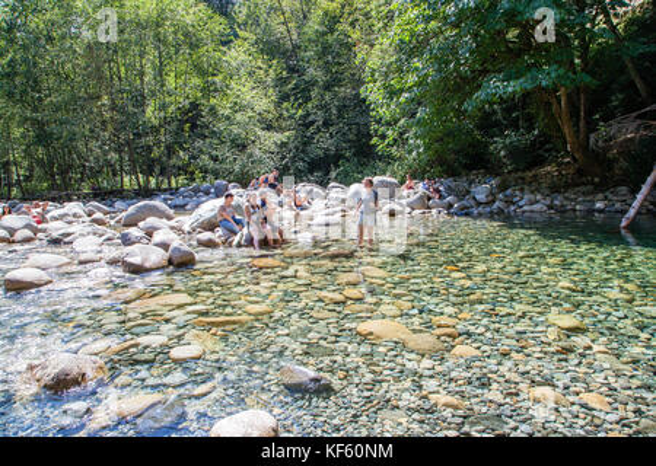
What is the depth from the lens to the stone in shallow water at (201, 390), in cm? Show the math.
Edge pixels: (189, 394), (216, 385)
Actual size parallel to the image plane ≈ 22.9 cm
Size in pixels = √((216 − 189)² + (394 − 385)²) = 28 px
Focal length ≈ 370 px
Distance from the camera = focal length × actual size ÷ size in pixels = 370 × 22.9 ÷ 28 = 302.6 cm
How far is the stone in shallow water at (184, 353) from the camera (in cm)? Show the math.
Edge pixels: (168, 355), (204, 350)
Actual size parallel to the image plane ≈ 34.5 cm
Size in pixels = √((204 − 168)² + (355 − 350)²) = 36 px
Distance from the camera = focal length × actual size ÷ size in pixels = 370 × 34.5 ÷ 36 = 354.6 cm
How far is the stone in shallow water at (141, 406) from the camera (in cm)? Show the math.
Edge pixels: (114, 411), (164, 397)
Actual size parallel to the image plane ≈ 38.5 cm
Size in pixels = √((164 − 114)² + (411 − 397)²) = 52 px
Distance from the camera = focal length × actual size ÷ size in pixels = 370 × 38.5 ÷ 52 = 273.9 cm
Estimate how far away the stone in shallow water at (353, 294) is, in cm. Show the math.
Edge pixels: (341, 293), (364, 294)
Actual size parallel to the image plane ≈ 32.1 cm
Size in pixels = √((364 − 341)² + (294 − 293)²) = 23 px
Distance from the camera = focal length × actual size ÷ size in pixels = 370 × 32.1 ÷ 23 = 516.4 cm
